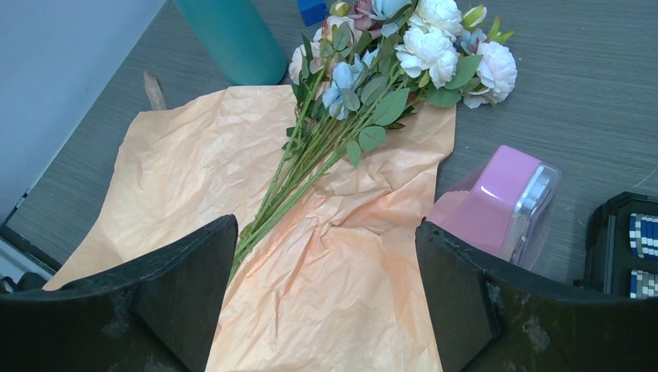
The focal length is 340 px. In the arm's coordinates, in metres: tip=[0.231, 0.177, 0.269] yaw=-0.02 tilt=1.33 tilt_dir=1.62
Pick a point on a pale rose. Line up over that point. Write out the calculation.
Pale rose: at (496, 69)
Spot straight below the gripper: (391, 293)
Gap right in the picture ≈ 0.143 m
Gap up in the picture ≈ 0.236 m
Picture right, in the arm's axes = (cos(yaw), sin(yaw)) = (cos(-0.02), sin(-0.02)) = (1.000, -0.020)
Picture up, in the arm's axes = (-sin(yaw), cos(yaw)) = (0.020, 1.000)
Move = gap right × picture right + gap up × picture up = 0.143 × (1.000, -0.020) + 0.236 × (0.020, 1.000) = (0.148, 0.233) m
Goal = tip + move = (0.231, 0.177) + (0.148, 0.233) = (0.379, 0.410) m
Length of the move = √(0.148² + 0.233²) = 0.276 m
Lined up before the move (within 0.02 m)? 0.276 ≥ 0.02, so no
